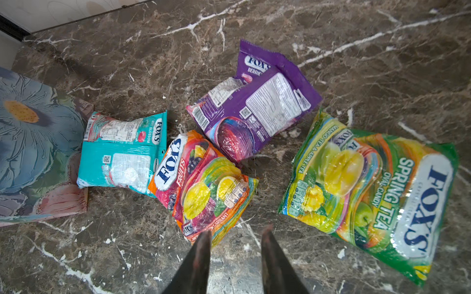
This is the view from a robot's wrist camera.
Which side of the teal packet at [123, 147], right or left in the image, would need padding to protect it from a sideways knock against the fruit-print packet at [198, 184]?
Right
If the column index for the teal packet at [123, 147] were accidentally copied from the fruit-print packet at [198, 184], would it be too large or too small, with columns numbered left to right?
Too large
